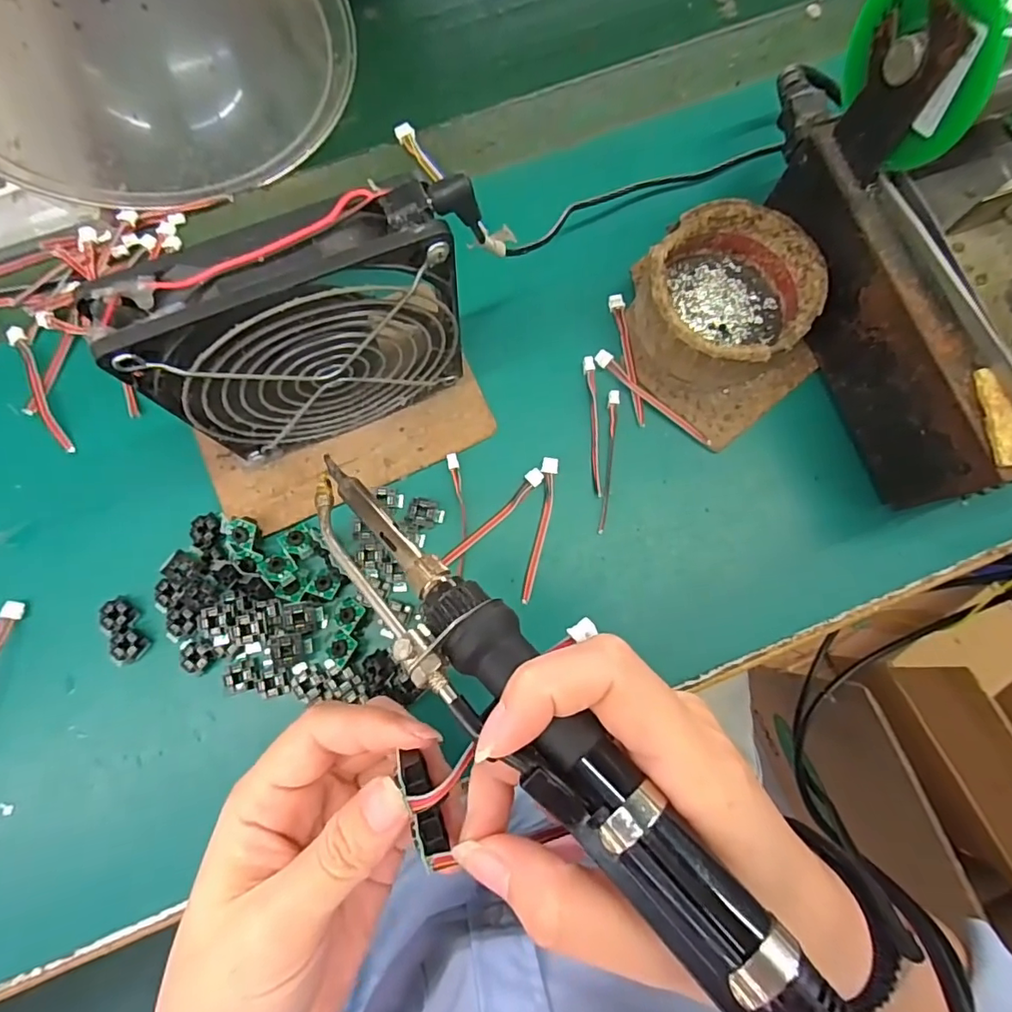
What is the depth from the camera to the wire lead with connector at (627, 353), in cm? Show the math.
Edge pixels: (612, 294), (644, 425)
Physical size across the view ≈ 7.4 cm
Size in pixels = √((644 - 612)² + (425 - 294)²) = 135 px
Focal length ≈ 550 px
Distance = focal length · physical size / size in pixels = 550 · 7.4 / 135 = 30.1 cm
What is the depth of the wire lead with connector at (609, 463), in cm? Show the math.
Edge pixels: (614, 389), (603, 531)
Physical size across the view ≈ 7.5 cm
Size in pixels = √((614 - 603)² + (531 - 389)²) = 142 px
Distance = focal length · physical size / size in pixels = 550 · 7.5 / 142 = 29.0 cm
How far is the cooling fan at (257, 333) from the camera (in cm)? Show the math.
Edge pixels: (90, 350), (481, 218)
Physical size across the view ≈ 17.4 cm
Size in pixels = √((481 - 90)² + (350 - 218)²) = 413 px
Distance = focal length · physical size / size in pixels = 550 · 17.4 / 413 = 23.2 cm
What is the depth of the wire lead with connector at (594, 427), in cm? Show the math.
Edge pixels: (588, 356), (596, 495)
Physical size across the view ≈ 7.4 cm
Size in pixels = √((596 - 588)² + (495 - 356)²) = 139 px
Distance = focal length · physical size / size in pixels = 550 · 7.4 / 139 = 29.3 cm
